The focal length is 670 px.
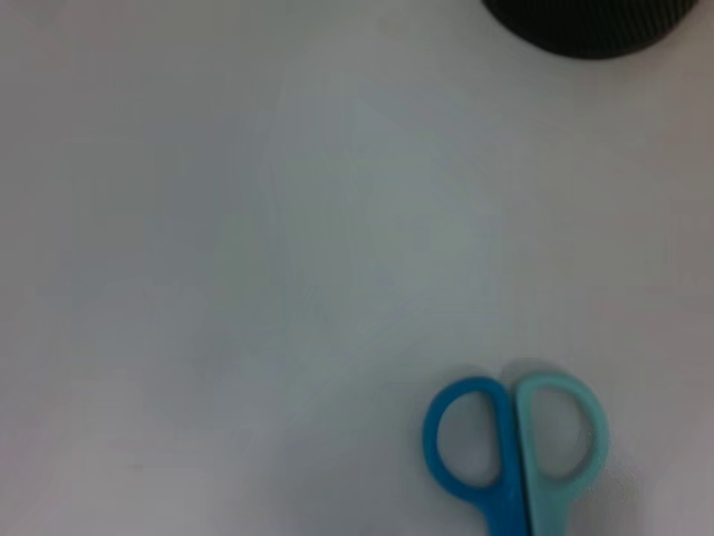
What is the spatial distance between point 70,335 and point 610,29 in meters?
0.187

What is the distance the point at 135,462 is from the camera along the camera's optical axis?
0.645ft

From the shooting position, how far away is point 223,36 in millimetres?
220

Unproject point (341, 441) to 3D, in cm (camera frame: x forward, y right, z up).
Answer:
(19.8, -0.7, -5.1)

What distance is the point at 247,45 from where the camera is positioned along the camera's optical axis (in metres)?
0.219

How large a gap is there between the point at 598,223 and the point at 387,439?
0.093 metres

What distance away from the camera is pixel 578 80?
219 millimetres

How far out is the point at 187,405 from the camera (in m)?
0.199

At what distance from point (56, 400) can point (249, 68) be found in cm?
11.7

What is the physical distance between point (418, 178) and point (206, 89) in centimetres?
7.3

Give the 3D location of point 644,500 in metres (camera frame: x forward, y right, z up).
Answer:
(0.197, 0.081, -0.067)

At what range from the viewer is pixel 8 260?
0.676 ft

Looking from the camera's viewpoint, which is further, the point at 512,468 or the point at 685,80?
the point at 685,80

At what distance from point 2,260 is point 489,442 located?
0.510 ft

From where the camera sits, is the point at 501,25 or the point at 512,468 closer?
the point at 512,468

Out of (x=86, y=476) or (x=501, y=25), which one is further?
(x=501, y=25)

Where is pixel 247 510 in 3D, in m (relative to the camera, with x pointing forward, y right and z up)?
(0.195, -0.034, -0.069)

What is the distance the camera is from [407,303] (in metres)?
0.206

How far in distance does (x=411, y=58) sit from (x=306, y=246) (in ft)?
0.230

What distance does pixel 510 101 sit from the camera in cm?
21.7

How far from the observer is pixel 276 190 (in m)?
0.211
